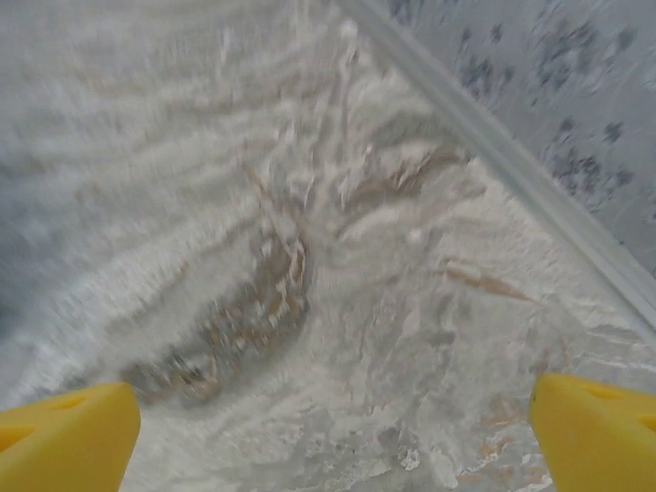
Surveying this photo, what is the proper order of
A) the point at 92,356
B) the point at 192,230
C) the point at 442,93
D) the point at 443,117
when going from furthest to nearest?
the point at 442,93 → the point at 443,117 → the point at 192,230 → the point at 92,356

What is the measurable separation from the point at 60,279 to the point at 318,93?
203 mm

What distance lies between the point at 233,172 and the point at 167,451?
0.525 feet

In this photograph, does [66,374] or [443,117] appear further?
[443,117]

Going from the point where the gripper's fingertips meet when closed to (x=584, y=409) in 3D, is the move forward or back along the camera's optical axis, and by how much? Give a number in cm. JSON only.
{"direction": "back", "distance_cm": 1.8}

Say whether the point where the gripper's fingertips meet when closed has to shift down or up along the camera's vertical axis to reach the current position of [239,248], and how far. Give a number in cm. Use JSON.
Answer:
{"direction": "up", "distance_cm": 3.4}

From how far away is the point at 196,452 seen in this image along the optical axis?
0.18m

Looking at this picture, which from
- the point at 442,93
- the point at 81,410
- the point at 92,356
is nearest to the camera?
the point at 81,410

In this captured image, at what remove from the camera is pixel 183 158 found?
260 millimetres

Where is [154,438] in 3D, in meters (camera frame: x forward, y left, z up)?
(0.184, 0.081, -0.089)

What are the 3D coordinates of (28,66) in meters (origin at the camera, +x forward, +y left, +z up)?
(0.299, 0.227, 0.136)

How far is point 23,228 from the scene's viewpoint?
0.770 ft

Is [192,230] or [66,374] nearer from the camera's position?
[66,374]

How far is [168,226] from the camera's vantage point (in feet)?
0.78

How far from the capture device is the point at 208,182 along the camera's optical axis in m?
0.25

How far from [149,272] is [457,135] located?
0.708 ft

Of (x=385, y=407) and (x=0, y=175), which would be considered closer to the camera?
(x=385, y=407)

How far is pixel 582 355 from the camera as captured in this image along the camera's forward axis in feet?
0.67

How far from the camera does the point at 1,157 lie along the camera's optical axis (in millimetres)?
258

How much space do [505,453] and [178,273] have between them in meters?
0.19

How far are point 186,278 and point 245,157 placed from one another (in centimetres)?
8.9

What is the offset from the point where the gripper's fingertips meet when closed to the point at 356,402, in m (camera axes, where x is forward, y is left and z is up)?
(0.100, -0.012, -0.040)

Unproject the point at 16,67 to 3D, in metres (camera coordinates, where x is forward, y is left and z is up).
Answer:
(0.298, 0.235, 0.135)

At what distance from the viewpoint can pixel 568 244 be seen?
9.32 inches

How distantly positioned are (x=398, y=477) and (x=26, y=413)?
0.15m

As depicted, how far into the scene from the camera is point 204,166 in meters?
0.26

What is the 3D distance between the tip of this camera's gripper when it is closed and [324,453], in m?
0.11
